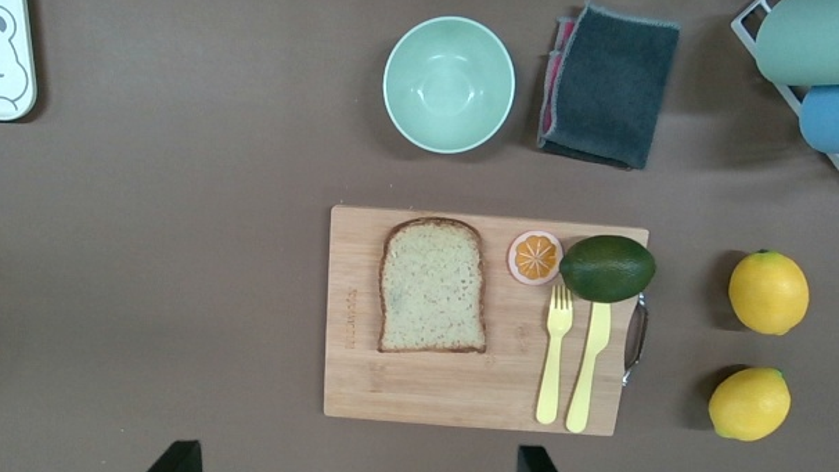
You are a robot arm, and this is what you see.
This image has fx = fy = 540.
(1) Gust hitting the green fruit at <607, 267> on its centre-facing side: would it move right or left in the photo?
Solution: right
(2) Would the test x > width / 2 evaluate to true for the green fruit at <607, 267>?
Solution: yes
